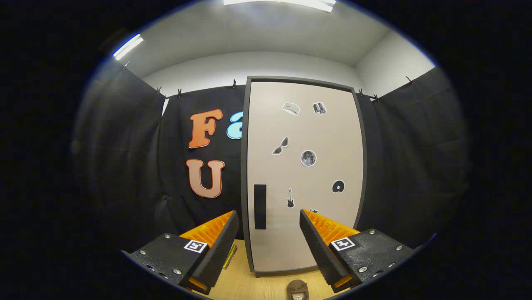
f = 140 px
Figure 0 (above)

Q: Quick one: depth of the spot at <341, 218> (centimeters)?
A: 31.3
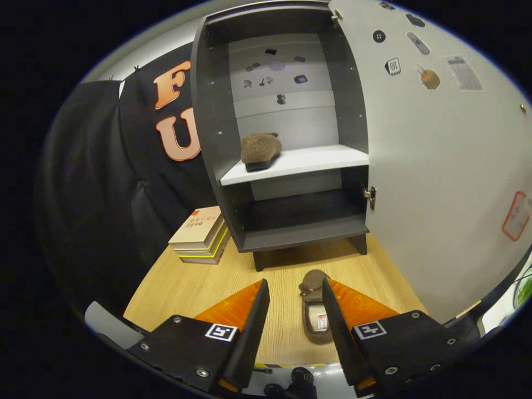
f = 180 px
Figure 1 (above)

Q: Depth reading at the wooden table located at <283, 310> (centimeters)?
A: 34.2
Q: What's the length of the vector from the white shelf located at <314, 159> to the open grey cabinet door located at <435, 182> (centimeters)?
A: 26.7
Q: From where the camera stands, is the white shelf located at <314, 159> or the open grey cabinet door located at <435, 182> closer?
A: open grey cabinet door
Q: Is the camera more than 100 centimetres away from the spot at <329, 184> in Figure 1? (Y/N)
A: N
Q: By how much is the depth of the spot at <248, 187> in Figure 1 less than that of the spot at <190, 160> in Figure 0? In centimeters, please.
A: 20.8
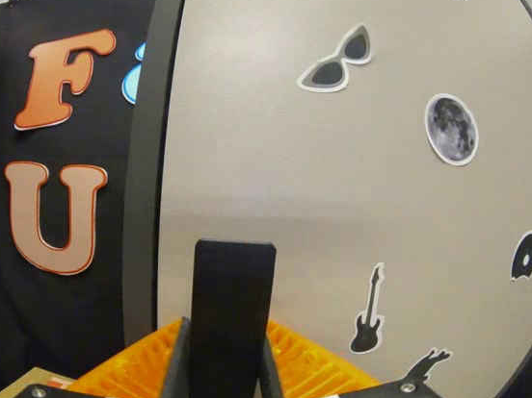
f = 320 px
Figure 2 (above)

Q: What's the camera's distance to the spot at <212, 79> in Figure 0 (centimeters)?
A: 138.7
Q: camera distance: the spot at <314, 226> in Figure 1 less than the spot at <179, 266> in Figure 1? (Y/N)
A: Y
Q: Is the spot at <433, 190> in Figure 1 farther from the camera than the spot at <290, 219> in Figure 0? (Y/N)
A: N
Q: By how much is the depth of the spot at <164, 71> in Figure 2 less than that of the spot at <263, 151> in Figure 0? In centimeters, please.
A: 18.9
